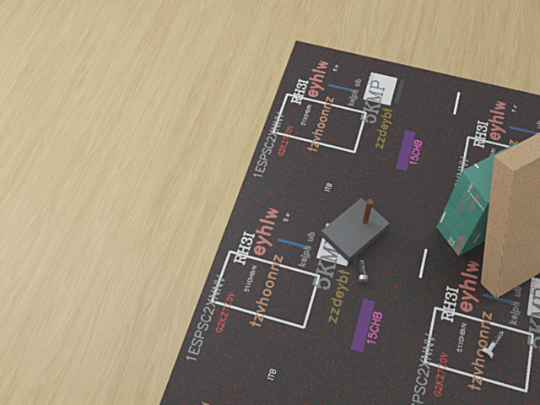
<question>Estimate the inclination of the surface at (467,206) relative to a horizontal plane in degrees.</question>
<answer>90</answer>
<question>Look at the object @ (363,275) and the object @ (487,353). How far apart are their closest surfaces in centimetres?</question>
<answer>16</answer>
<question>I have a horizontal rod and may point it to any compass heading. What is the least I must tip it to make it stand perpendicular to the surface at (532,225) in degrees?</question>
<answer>17</answer>
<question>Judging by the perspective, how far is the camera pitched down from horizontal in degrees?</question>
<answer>61</answer>
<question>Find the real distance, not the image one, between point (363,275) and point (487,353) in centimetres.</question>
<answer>17</answer>
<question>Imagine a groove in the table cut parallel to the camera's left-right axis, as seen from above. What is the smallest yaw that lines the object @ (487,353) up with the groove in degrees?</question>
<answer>49</answer>
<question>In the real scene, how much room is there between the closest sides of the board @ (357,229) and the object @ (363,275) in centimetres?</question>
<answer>1</answer>
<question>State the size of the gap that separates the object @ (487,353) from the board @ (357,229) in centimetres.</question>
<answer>19</answer>
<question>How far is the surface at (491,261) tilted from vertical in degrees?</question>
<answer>0</answer>
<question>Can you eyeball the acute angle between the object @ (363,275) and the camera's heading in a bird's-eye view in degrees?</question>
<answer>2</answer>
